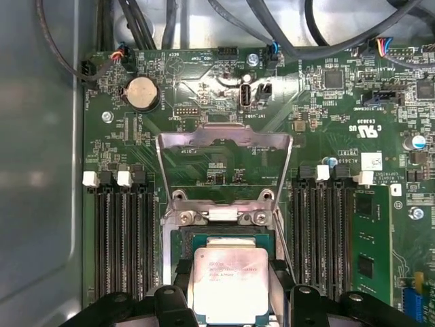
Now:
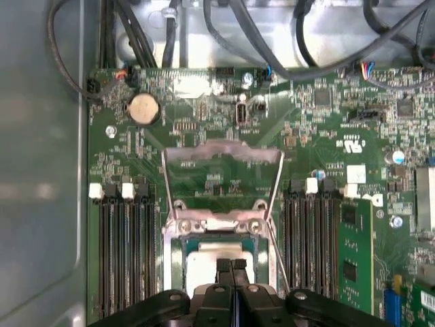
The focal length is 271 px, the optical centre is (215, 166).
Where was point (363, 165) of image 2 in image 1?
[379, 152]
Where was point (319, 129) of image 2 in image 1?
[331, 113]
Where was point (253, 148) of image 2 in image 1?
[259, 133]
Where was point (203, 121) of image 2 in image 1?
[205, 105]
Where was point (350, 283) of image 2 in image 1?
[366, 279]
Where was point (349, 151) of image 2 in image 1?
[364, 136]
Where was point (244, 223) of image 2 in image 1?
[249, 215]
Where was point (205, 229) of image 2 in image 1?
[207, 221]
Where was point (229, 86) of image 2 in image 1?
[232, 68]
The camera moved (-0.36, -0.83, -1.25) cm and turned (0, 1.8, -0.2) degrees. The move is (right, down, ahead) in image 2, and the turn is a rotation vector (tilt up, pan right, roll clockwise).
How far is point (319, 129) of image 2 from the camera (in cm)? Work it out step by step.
Same point in image 1: (331, 113)
Lens distortion: small
With the camera's turn undone = (331, 113) rotated by (0, -1.8, 0.2) degrees = (321, 114)
Disparity in y = 114 − 129 = -15 px
Pixels from centre = 114 − 166 = -52 px
Depth = (focal length × move down − pixels from centre × move ahead) / disparity = (271 × (-0.83) − (-52) × (-1.25)) / (-15) = (-224.93 − 65) / (-15) = -289.93 / (-15) = 19.3 cm
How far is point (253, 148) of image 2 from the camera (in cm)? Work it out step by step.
Same point in image 1: (259, 133)
Lens distortion: small
With the camera's turn undone = (259, 133) rotated by (0, -1.8, 0.2) degrees = (250, 133)
Disparity in y = 133 − 148 = -15 px
Pixels from centre = 133 − 166 = -33 px
Depth = (focal length × move down − pixels from centre × move ahead) / disparity = (271 × (-0.83) − (-33) × (-1.25)) / (-15) = (-224.93 − 41.25) / (-15) = -266.18 / (-15) = 17.7 cm
